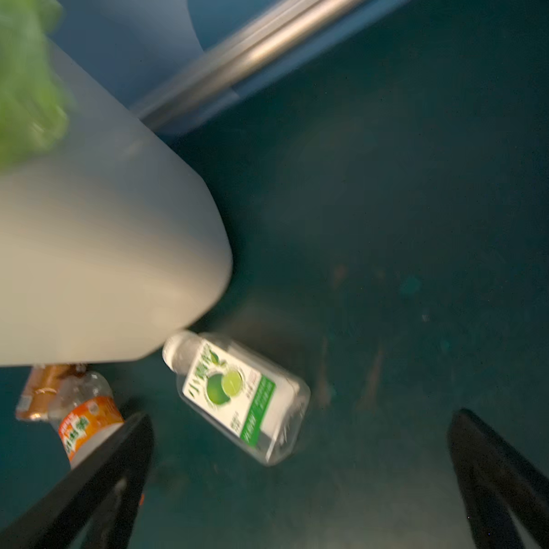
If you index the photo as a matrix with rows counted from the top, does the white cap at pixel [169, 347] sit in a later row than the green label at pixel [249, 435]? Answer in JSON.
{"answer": "no"}

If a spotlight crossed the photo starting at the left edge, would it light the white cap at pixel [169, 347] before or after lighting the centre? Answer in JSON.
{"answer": "before"}

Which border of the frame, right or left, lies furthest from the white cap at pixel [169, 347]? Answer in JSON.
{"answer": "right"}

